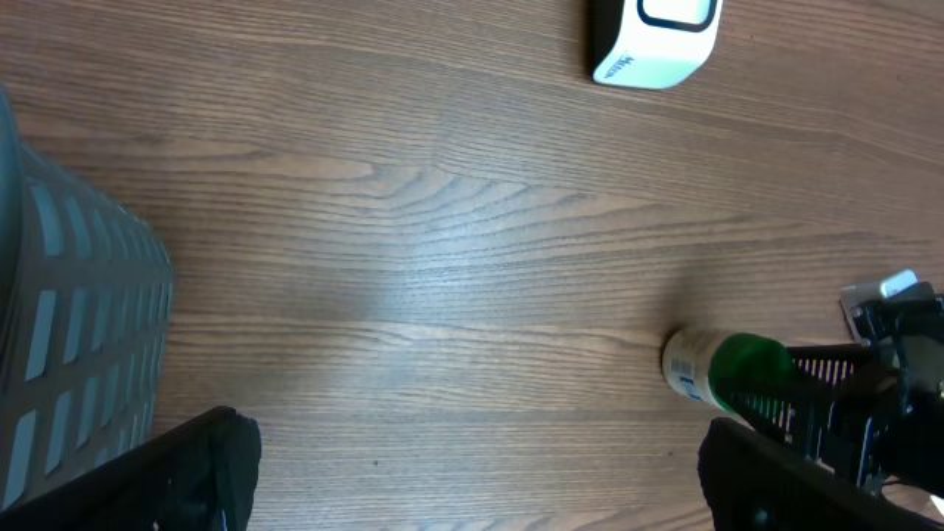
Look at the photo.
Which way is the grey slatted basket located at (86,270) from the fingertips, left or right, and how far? left by 14.2 centimeters
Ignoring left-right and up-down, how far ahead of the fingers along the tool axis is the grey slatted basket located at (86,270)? 8.5 centimeters
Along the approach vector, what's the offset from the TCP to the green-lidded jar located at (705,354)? 25.2 centimeters
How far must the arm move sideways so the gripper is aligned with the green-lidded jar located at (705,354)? right by 19.2 centimeters
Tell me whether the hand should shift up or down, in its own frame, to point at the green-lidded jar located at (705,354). down
